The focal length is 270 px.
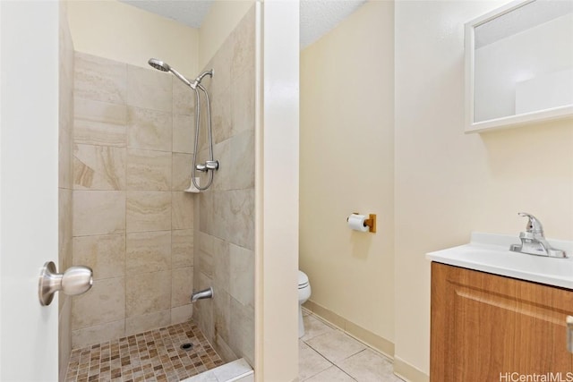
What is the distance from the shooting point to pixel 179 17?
202 centimetres

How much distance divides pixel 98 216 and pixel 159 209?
14.6 inches

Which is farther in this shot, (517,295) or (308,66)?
(308,66)

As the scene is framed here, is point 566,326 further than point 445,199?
No

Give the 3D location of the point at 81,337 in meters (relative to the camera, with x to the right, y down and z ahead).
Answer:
(-1.31, 0.94, 1.70)

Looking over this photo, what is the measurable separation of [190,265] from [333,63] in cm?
198

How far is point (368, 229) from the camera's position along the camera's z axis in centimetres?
182

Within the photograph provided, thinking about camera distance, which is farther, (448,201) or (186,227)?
(186,227)

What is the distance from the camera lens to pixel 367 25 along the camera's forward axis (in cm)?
185

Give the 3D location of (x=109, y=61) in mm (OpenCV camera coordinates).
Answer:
(-1205, -884, 1809)

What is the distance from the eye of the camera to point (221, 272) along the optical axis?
5.19 feet

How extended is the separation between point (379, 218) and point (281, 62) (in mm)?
1149

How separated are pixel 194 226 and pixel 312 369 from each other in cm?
128

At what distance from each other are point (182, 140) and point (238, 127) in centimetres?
88

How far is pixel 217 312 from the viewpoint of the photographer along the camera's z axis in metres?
1.63

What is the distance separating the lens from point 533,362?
0.80m

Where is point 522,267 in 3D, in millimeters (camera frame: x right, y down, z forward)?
(931, 304, 1048)

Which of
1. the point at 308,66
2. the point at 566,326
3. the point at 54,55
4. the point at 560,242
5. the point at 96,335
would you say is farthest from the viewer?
the point at 308,66

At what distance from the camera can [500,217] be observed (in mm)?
1177

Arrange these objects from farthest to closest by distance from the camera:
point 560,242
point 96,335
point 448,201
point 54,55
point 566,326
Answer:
point 96,335, point 448,201, point 560,242, point 566,326, point 54,55

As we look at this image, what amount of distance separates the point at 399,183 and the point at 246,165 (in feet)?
2.98

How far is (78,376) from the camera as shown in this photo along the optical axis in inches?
57.4

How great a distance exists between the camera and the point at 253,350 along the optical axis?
122 cm
